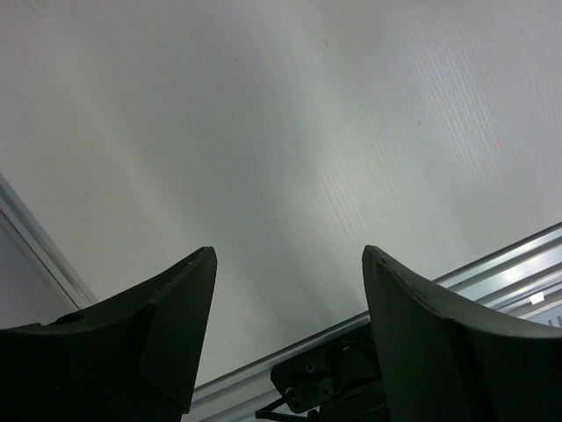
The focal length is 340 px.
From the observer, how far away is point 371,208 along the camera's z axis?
358mm

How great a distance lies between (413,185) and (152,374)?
32.1cm

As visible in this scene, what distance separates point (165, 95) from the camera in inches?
12.93

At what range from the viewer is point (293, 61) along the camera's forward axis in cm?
31.9

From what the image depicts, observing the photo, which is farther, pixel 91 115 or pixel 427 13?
pixel 91 115

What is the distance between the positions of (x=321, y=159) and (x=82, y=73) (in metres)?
0.244

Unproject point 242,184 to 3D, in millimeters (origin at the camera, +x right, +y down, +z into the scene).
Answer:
(-44, -28, 352)

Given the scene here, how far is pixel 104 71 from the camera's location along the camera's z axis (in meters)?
0.323

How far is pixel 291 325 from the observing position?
397 millimetres

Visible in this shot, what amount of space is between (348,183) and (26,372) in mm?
323

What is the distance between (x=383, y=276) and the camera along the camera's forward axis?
0.115 metres

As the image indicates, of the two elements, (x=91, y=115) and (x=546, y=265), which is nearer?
(x=91, y=115)

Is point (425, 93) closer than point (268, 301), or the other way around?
point (425, 93)

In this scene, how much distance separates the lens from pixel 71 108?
332 mm

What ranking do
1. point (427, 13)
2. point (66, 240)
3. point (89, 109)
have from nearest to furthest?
point (427, 13), point (89, 109), point (66, 240)

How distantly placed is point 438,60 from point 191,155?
9.97 inches

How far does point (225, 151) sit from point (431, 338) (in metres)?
0.296

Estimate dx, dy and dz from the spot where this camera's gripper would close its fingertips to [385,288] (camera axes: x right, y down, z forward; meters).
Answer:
(0.032, 0.006, -0.035)

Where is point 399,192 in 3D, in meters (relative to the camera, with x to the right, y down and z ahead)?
(0.117, -0.019, 0.353)

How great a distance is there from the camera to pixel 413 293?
0.091 meters

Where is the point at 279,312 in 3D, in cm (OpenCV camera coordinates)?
(-0.7, 11.5, 39.2)

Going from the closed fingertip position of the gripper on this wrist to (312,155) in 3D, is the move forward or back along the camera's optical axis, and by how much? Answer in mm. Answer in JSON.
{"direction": "forward", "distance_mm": 194}

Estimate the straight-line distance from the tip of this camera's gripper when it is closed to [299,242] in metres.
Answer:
0.220

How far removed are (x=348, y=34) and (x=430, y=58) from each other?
8.1 cm

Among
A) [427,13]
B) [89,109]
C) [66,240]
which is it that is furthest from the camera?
[66,240]

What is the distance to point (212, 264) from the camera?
144 millimetres

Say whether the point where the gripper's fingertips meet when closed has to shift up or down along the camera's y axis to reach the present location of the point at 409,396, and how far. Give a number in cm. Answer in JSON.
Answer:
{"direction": "down", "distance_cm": 3.1}
